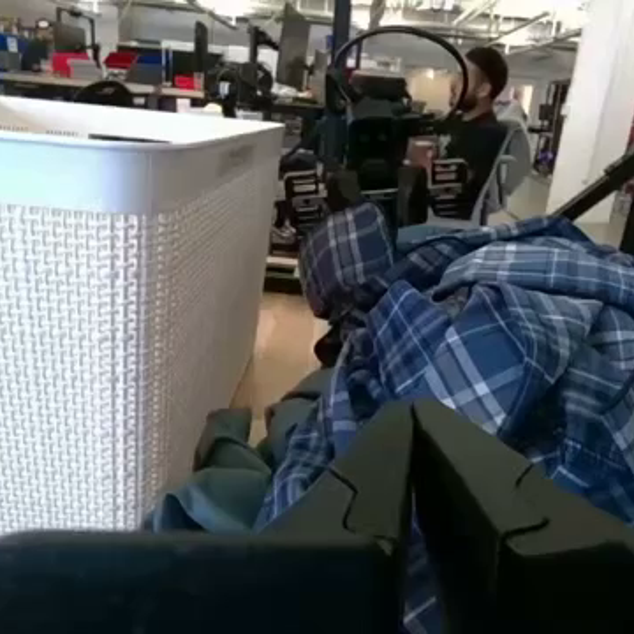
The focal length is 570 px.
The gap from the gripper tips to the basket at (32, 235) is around 155mm.
